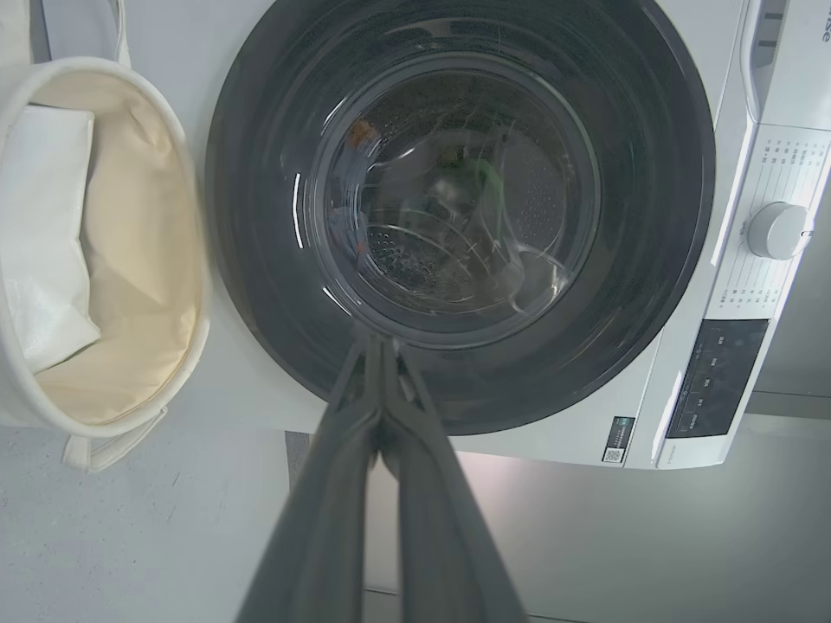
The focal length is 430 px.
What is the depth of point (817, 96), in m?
0.379
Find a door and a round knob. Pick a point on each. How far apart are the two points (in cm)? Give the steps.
Door: at (248, 260), depth ≈ 43.6 cm
Round knob: at (776, 232), depth ≈ 41.9 cm
Gap across the image ≈ 53.8 cm
Depth gap = 43.6 - 41.9 = 1.7 cm
Straight-line distance = √(gap across the image² + depth gap²) = √(53.8² + 1.7²) = 53.8 cm
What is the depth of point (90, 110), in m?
0.333
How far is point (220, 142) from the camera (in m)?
0.365
